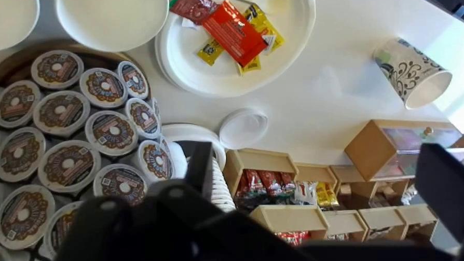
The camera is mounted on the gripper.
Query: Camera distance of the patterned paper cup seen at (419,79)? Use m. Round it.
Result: 0.59 m
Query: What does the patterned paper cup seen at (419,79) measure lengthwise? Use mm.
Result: 121 mm
